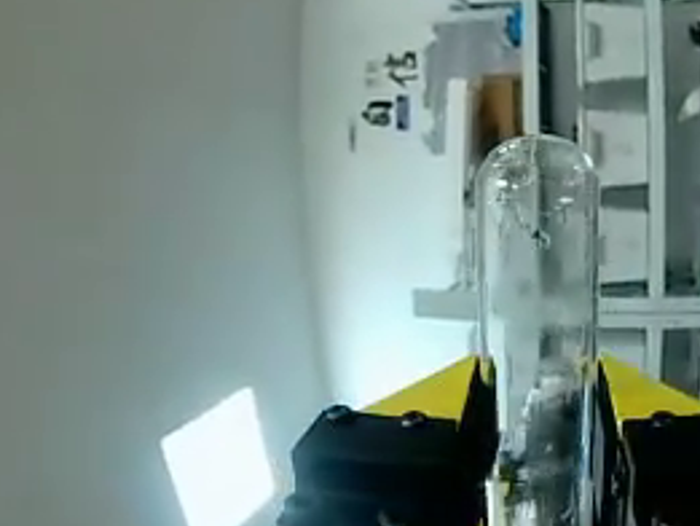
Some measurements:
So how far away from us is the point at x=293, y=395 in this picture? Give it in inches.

114.3 in.

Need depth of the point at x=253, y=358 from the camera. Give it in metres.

2.634 m.

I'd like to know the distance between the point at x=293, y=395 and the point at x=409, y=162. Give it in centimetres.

133.2 cm.

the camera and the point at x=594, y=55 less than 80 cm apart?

No.

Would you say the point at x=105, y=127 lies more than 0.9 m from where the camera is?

Yes.

